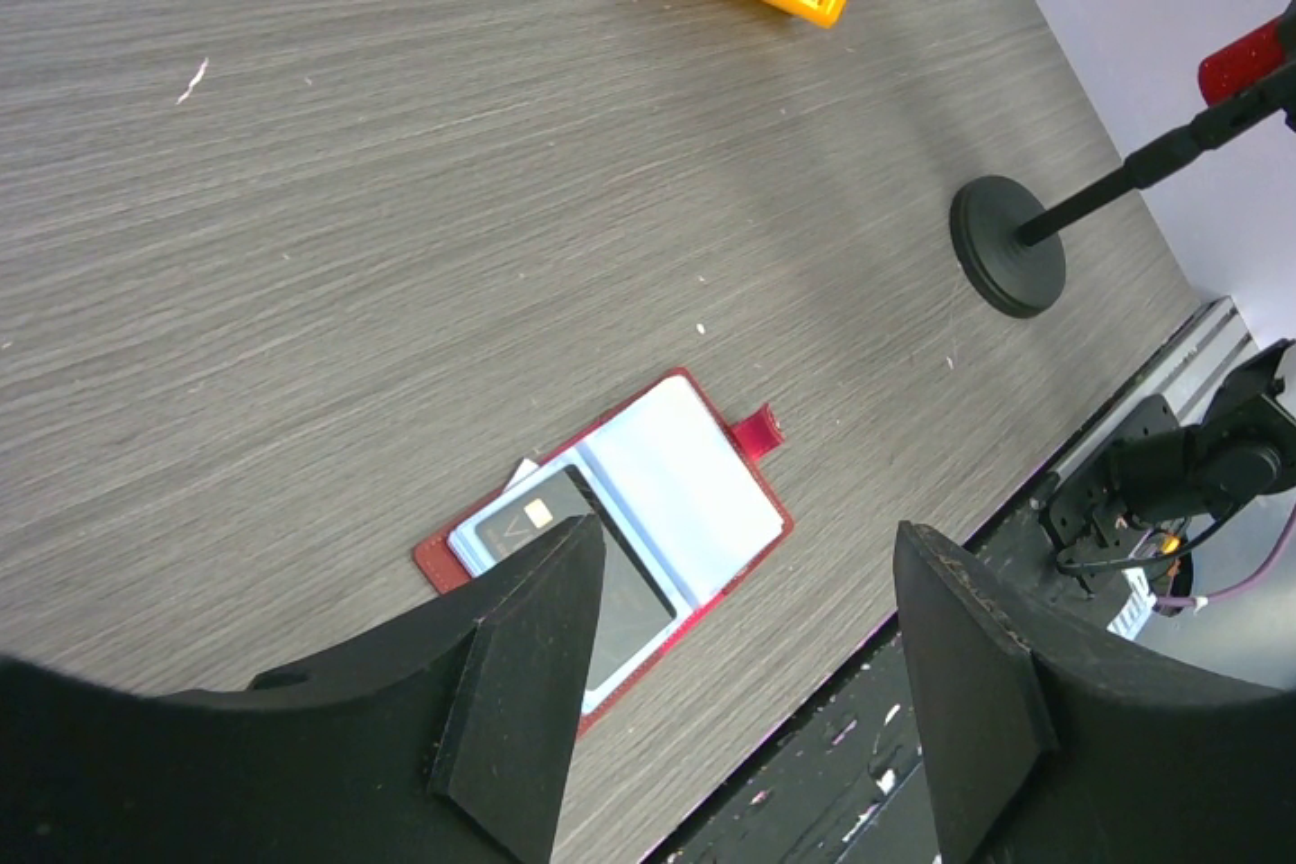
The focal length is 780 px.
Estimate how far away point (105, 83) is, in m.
0.29
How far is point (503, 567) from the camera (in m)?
0.11
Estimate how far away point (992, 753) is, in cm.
8.7
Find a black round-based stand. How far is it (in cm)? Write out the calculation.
Pixel: (1016, 270)
Opposite edges: (972, 180), (1042, 310)
Size in pixels = √((1042 - 972)² + (310 - 180)²) = 148 px
True size ≈ 10.6 cm
Depth = focal length × true size / size in pixels = 780 × 10.6 / 148 = 55.9 cm
